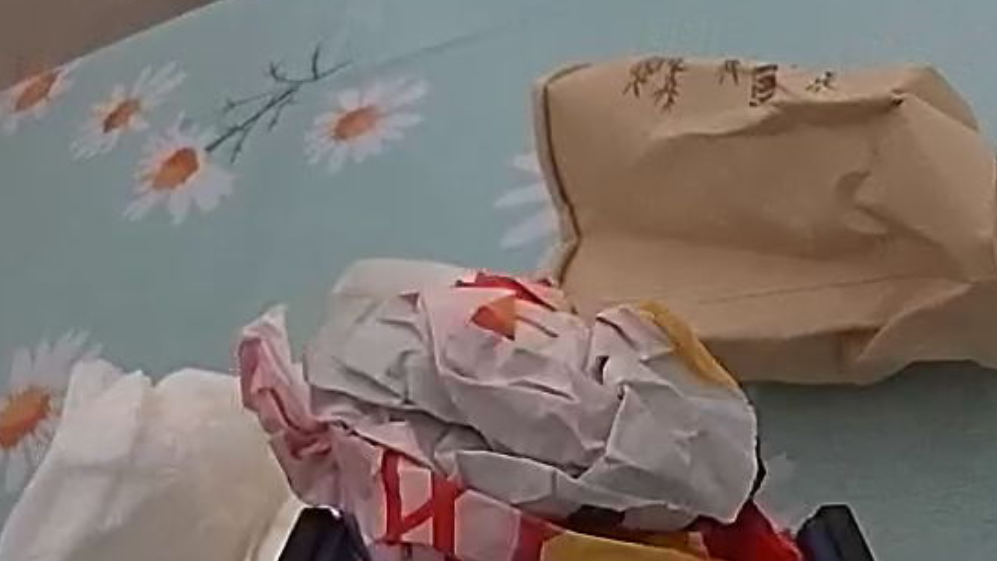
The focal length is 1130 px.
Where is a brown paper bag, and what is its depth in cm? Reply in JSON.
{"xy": [831, 222], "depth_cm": 16.3}
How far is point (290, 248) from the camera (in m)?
0.290
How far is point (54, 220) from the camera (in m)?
0.371
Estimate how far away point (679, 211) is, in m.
0.181
